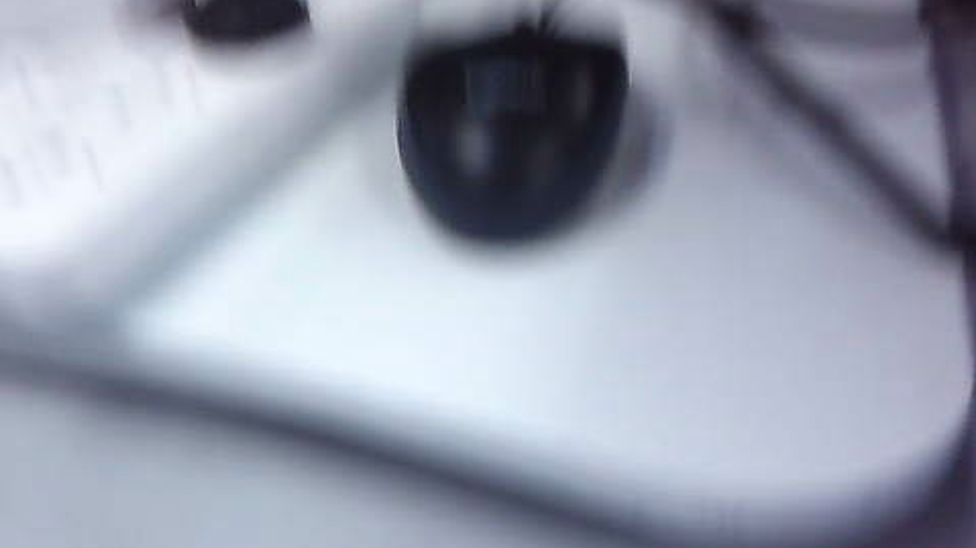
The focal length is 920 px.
Say the depth of the mouse seen at [512, 125]. -> about 22.7 cm
What's the actual width across the mouse seen at [512, 125]? -> about 6.1 cm
How far from the camera would you say the socket seen at [94, 157] is? -> about 23.5 cm
The mouse seen at [512, 125] is how far from the socket seen at [94, 157]? -> about 10.5 cm
